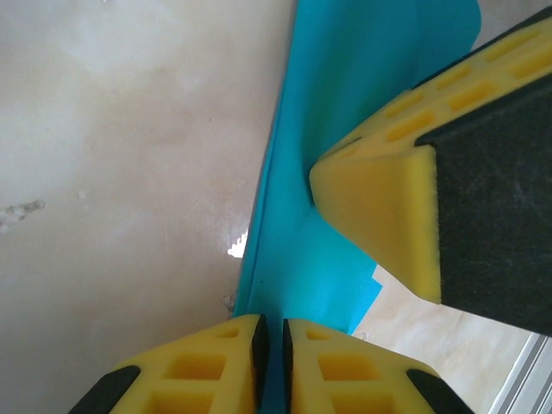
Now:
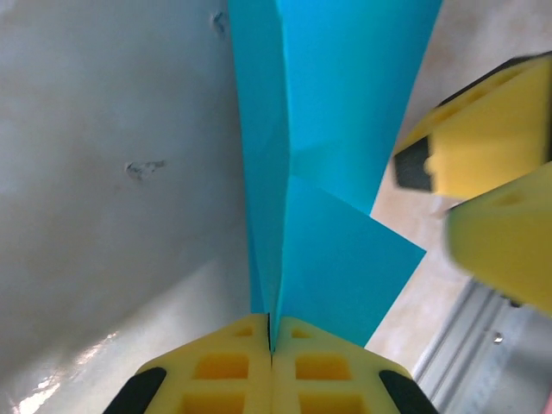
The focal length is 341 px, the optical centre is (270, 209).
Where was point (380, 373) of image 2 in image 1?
on the gripper
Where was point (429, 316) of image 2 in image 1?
[500, 350]
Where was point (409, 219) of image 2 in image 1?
hidden
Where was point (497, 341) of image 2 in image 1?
out of view
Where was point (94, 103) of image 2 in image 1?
out of view
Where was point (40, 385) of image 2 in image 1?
out of view
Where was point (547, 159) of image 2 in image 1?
out of view
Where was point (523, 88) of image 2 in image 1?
out of view
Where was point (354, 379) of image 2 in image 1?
on the gripper
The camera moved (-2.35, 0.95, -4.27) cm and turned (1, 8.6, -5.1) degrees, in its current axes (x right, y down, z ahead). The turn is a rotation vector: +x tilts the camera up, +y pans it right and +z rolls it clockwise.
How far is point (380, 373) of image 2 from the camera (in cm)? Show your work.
Match in image 1: it moves with the camera, so can't triangulate
Estimated depth ≈ 6.2 cm
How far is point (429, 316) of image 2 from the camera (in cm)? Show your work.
Match in image 1: (500, 350)
Lens distortion: small
Corrected for the turn = (500, 350) rotated by (-1, -8.6, 5.1) degrees = (421, 362)
Disparity in y = 362 − 316 = 46 px
Pixels from centre = 362 − 209 = 153 px
Depth = (focal length × move down − pixels from centre × move ahead) / disparity = (341 × 0.95 − 153 × (-4.27)) / 46 = (323.95 − (-653.31)) / 46 = 977.26 / 46 = 21.2 cm
